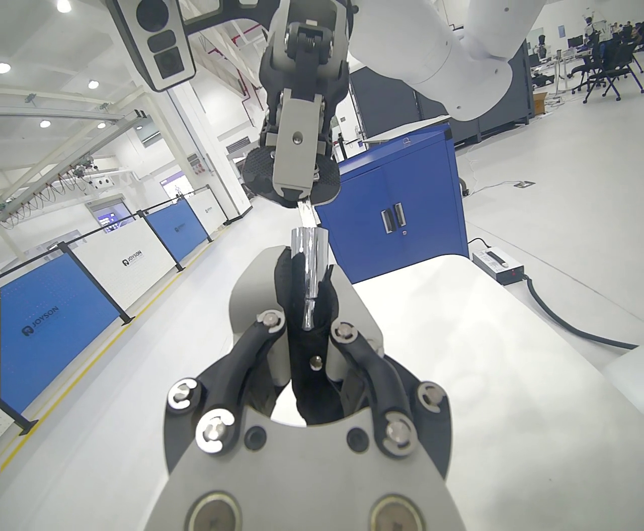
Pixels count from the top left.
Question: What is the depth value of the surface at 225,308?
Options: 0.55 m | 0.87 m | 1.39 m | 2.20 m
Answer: 2.20 m

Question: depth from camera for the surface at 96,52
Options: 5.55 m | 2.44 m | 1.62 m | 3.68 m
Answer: 3.68 m

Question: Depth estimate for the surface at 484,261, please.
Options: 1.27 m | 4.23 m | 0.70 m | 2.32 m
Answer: 1.27 m

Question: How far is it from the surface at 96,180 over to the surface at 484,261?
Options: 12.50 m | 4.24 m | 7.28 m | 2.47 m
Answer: 7.28 m

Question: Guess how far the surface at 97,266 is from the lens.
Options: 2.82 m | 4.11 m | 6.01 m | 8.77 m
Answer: 2.82 m

